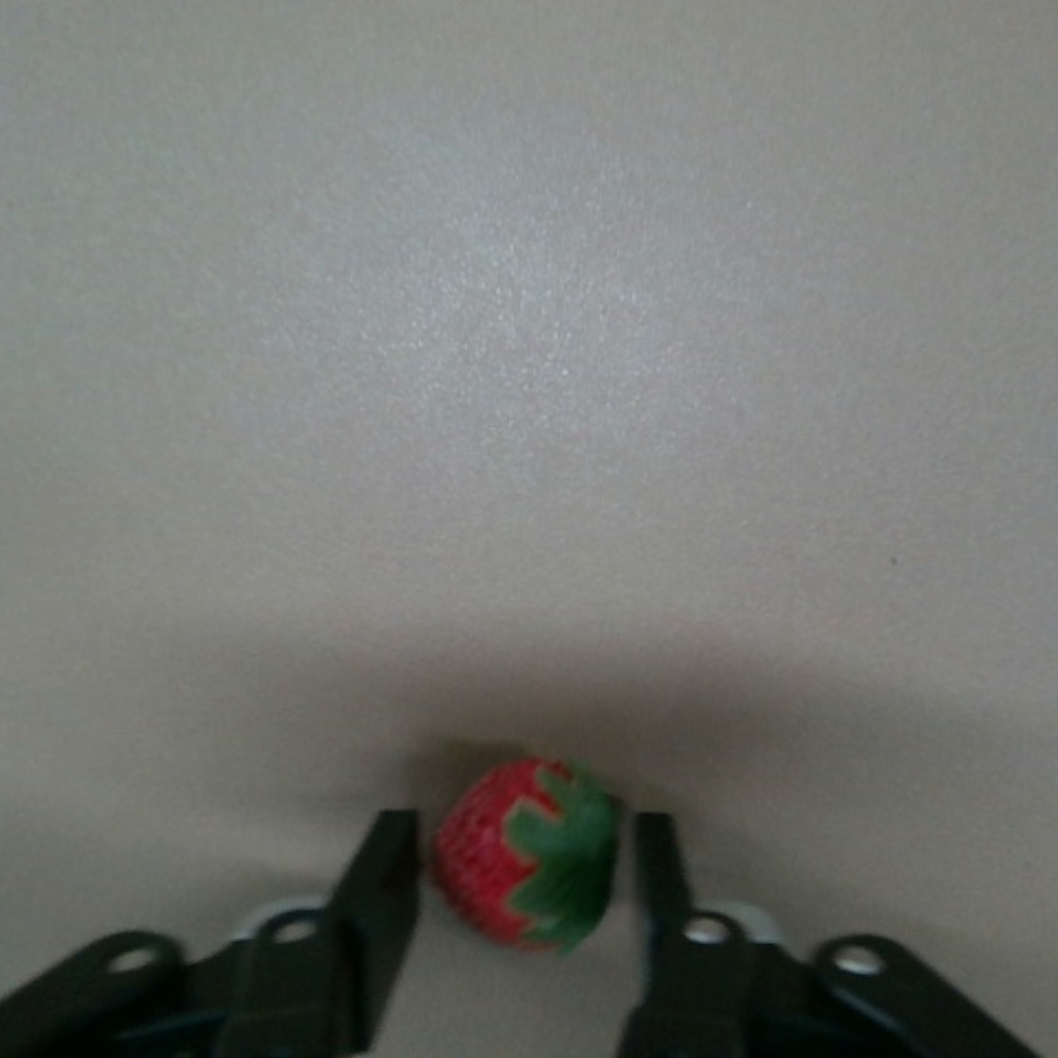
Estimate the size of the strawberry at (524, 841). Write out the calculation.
Actual span ≈ 2.9 cm
Opposite edges: (514, 943), (534, 757)
Span in the image = √((534 - 514)² + (943 - 757)²) = 187 px
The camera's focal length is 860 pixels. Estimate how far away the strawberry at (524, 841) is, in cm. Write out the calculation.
Distance from the camera = focal length × actual span / span in the image = 860 × 2.9 / 187 = 13.3 cm
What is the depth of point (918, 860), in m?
0.16
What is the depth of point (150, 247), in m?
0.16
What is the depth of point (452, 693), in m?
0.16
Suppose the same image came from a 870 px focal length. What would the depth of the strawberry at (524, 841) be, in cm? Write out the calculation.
Distance from the camera = focal length × actual span / span in the image = 870 × 2.9 / 187 = 13.5 cm
